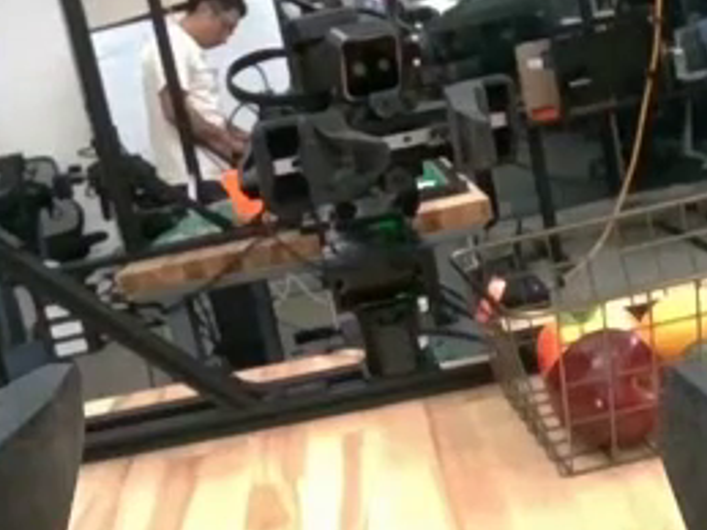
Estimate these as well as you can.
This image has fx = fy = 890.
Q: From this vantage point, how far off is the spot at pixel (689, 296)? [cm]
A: 65.1 centimetres
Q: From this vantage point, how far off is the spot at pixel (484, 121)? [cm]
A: 54.9 centimetres
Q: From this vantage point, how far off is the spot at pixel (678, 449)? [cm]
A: 10.5 centimetres
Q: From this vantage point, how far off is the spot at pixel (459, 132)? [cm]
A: 58.3 centimetres
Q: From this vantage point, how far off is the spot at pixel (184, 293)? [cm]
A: 182.0 centimetres
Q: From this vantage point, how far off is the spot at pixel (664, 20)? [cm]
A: 432.4 centimetres
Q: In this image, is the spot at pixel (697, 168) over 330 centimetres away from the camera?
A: Yes
